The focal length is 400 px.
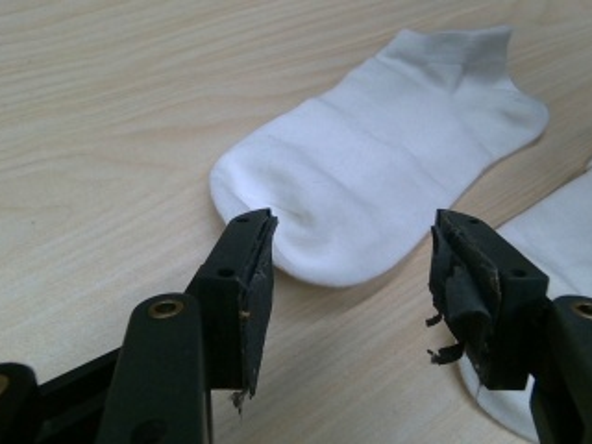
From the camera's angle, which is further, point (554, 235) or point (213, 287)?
point (554, 235)

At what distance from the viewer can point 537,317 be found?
0.07 m

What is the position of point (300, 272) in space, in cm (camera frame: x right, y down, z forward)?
(0.2, 1.8, 14.6)

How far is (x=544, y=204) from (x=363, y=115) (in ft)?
0.30

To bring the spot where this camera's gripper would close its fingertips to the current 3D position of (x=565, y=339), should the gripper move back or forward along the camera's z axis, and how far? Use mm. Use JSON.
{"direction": "back", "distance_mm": 53}

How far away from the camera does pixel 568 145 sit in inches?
7.93

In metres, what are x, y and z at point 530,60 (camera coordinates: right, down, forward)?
(0.144, -0.100, 0.237)

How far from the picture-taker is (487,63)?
0.712 feet

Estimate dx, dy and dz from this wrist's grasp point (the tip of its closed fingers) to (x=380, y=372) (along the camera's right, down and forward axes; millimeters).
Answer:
(12, 43, 19)

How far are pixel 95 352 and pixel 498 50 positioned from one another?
23.7 centimetres

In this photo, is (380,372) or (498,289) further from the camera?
(380,372)

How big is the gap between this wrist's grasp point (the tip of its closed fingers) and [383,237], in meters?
0.05

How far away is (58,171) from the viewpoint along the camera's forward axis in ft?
0.52

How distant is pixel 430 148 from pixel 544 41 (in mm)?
142

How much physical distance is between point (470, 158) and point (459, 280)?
0.12m

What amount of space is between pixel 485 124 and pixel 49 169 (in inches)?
7.80

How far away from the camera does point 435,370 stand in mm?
134

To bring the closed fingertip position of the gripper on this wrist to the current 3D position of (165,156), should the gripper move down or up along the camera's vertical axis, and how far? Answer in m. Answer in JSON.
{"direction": "up", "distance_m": 0.034}

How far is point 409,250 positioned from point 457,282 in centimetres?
7.4

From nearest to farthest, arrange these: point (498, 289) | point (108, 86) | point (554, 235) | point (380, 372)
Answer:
1. point (498, 289)
2. point (380, 372)
3. point (554, 235)
4. point (108, 86)

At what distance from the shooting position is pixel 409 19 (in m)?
0.24

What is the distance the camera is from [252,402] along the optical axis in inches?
4.88

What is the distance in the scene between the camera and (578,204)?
173 mm

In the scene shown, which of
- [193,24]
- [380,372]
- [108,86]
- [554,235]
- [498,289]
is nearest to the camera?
[498,289]

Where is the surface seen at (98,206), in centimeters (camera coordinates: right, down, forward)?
(-7.3, -0.6, 15.3)

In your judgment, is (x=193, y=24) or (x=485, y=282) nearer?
(x=485, y=282)

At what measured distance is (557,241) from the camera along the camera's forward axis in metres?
0.16
